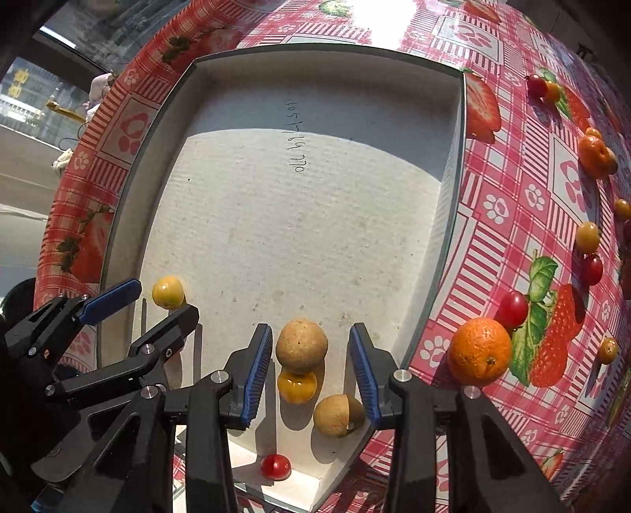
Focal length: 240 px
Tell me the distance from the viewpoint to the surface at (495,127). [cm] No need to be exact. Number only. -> 11
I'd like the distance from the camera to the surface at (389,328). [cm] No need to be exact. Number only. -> 12
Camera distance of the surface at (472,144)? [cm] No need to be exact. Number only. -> 12
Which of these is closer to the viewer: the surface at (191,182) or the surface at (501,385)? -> surface at (501,385)
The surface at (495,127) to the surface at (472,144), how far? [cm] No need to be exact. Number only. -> 3
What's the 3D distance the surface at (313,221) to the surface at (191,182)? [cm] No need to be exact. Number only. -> 10
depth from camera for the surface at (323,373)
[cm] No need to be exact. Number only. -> 13
